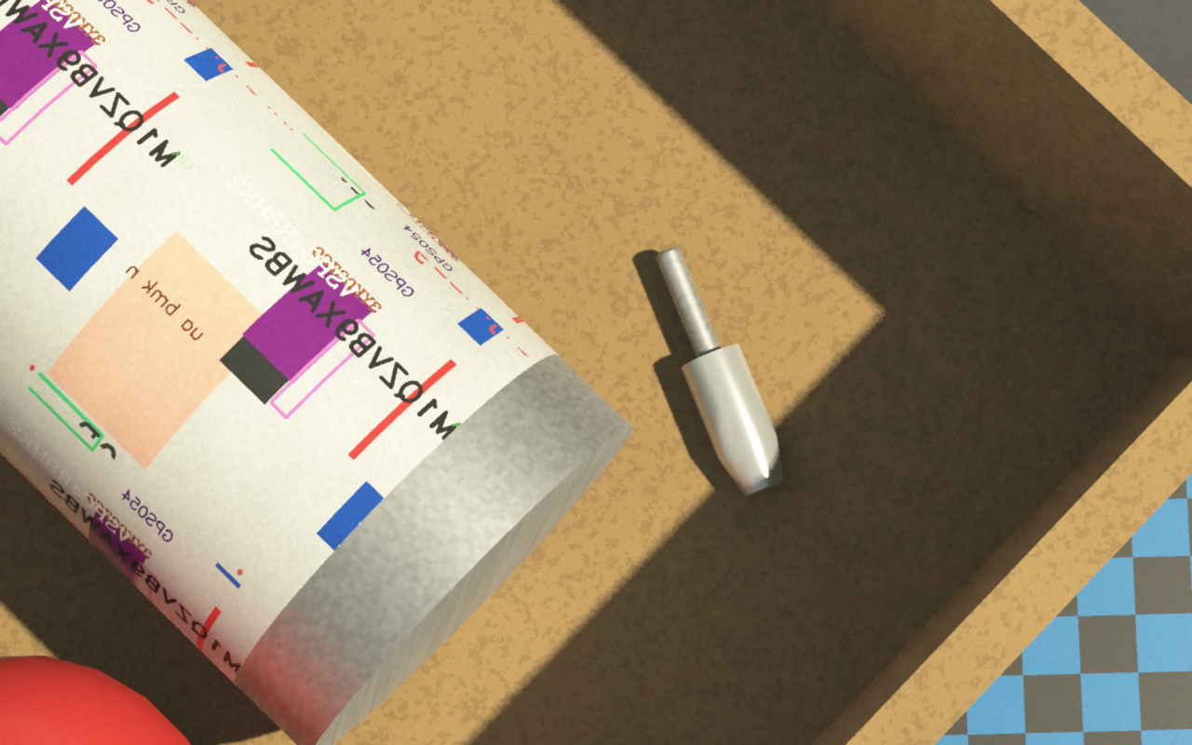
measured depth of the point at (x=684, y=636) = 46.9 cm
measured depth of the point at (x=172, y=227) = 41.0 cm
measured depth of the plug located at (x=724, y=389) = 46.4 cm
